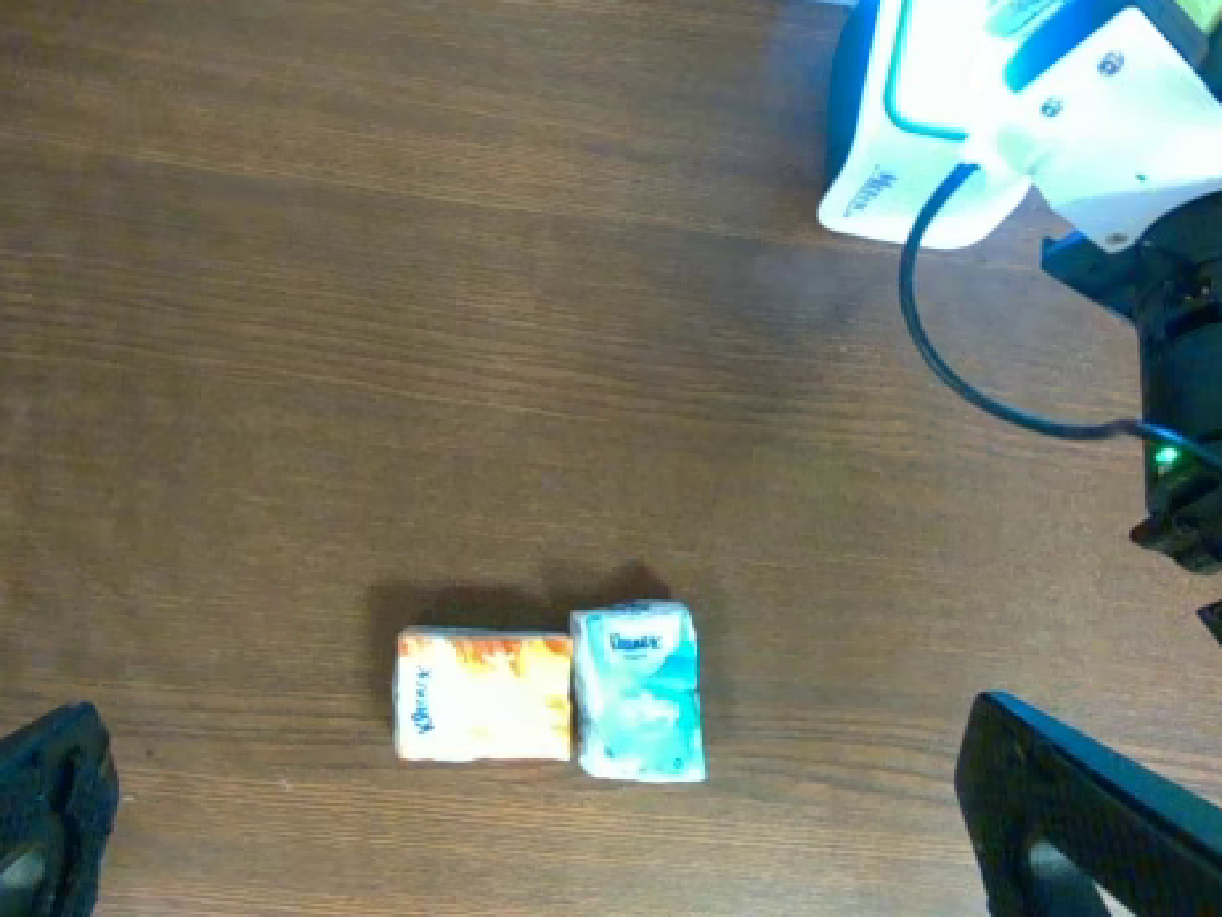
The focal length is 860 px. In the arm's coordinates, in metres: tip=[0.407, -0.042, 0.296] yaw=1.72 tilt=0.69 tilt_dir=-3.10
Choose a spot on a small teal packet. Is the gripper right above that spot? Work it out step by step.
Small teal packet: at (637, 642)
Spot straight below the gripper: (481, 668)
Error right in the image ≈ 0.066 m
Error up in the image ≈ 0.011 m
Image right, in the arm's axes = (cos(yaw), sin(yaw)) = (cos(1.72), sin(1.72)) = (-0.149, 0.989)
Image up, in the arm's axes = (-sin(yaw), cos(yaw)) = (-0.989, -0.149)
Move = error right * image right + error up * image up = 0.066 * (-0.149, 0.989) + 0.011 * (-0.989, -0.149) = (-0.021, 0.064) m
New position = tip + move = (0.407, -0.042) + (-0.021, 0.064) = (0.386, 0.022) m
Length of the move = sqrt((-0.021)^2 + 0.064^2) = 0.067 m
Lined up (within 0.02 m)? 0.067 >= 0.02, so no
